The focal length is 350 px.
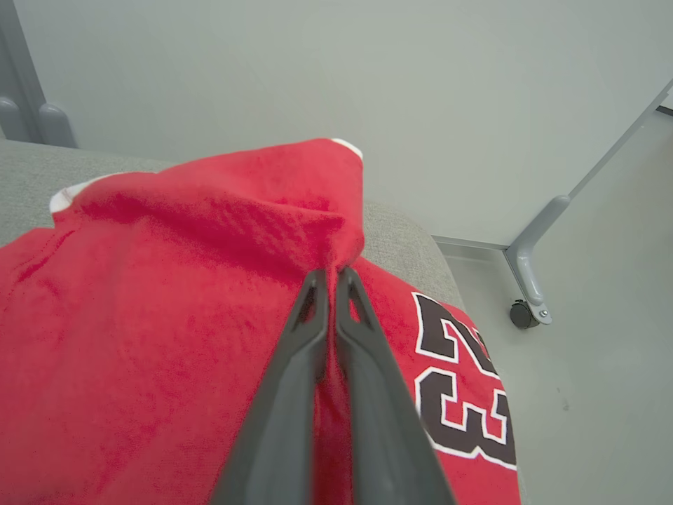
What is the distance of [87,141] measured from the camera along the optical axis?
0.569 metres

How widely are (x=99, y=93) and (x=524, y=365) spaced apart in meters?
0.929

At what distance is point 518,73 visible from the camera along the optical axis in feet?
1.734

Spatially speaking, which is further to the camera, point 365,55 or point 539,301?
point 539,301

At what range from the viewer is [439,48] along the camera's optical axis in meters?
0.495

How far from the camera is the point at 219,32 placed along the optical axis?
0.459 meters

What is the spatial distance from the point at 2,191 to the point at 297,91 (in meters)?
0.408

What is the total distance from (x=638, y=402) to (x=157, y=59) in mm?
1065

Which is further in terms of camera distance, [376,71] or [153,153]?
[153,153]

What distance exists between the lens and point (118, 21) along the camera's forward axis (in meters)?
0.438

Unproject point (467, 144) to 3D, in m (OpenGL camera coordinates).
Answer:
(0.229, 0.189, -0.619)

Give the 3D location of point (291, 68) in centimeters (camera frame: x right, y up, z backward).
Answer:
(-6.6, 27.1, -50.3)

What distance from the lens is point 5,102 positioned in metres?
0.500

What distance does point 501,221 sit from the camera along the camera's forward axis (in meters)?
0.771

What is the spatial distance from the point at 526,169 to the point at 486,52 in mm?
254

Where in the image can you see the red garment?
[136,337]

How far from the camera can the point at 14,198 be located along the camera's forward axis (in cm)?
22.1
